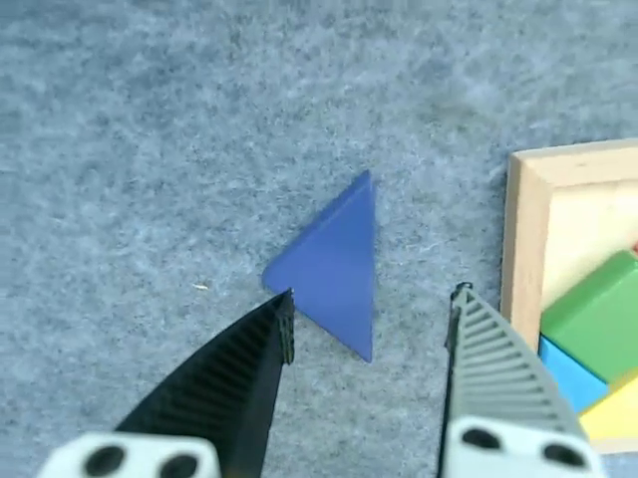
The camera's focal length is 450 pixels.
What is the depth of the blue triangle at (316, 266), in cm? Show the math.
Real span ~ 3.3 cm
Opposite edges: (266, 266), (373, 266)
Span in pixels = 373 - 266 = 107 px
Depth = focal length * real span / span in pixels = 450 * 3.3 / 107 = 13.9 cm
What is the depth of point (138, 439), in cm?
7.5
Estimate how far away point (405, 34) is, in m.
0.114
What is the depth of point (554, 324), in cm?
14.1
